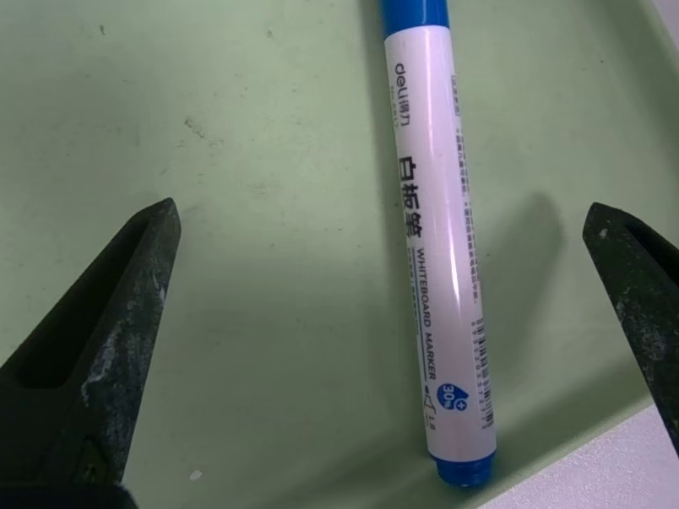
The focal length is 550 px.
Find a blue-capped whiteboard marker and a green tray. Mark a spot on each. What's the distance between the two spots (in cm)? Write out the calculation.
Blue-capped whiteboard marker: pixel (442, 208), depth ≈ 12.2 cm
Green tray: pixel (13, 142), depth ≈ 13.3 cm
Gap across the image ≈ 10.4 cm
Depth gap = 13.3 - 12.2 = 1.1 cm
Straight-line distance = sqrt(gap across the image^2 + depth gap^2) = sqrt(10.4^2 + 1.1^2) = 10.5 cm
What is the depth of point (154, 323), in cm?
10.2
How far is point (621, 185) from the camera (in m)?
0.138
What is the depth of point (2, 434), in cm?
6.6
